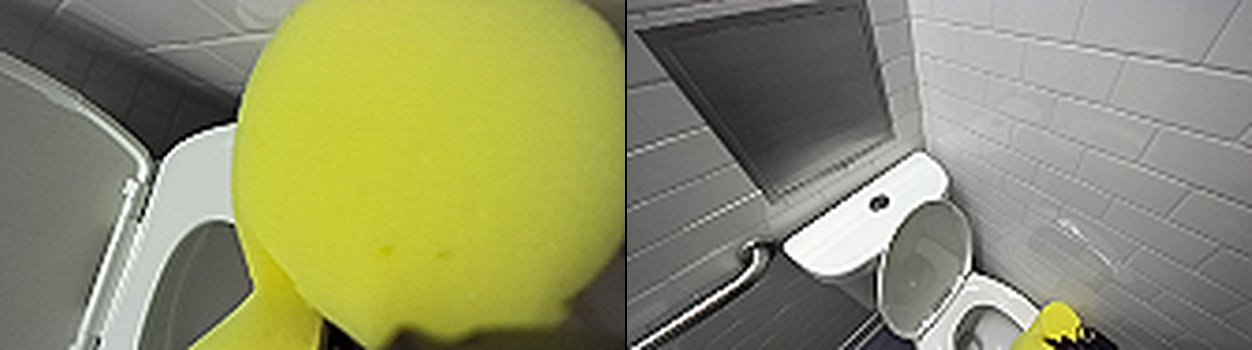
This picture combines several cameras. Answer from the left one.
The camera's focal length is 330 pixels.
(1) Find the depth of the spot at x=98, y=150. Measure in centimetres.
Solution: It's 36.2 cm away.
(2) I need to know if the spot at x=83, y=121 is closer than 80 cm to the camera.
Solution: Yep
(3) How much distance separates the camera from the spot at x=65, y=110 (centimetres)?
Solution: The spot at x=65, y=110 sits about 33.9 cm away.
(4) Judging from the image, how far is the spot at x=65, y=110 from the spot at x=83, y=121 (centimetres)?
Solution: Roughly 1.9 cm in a straight line.
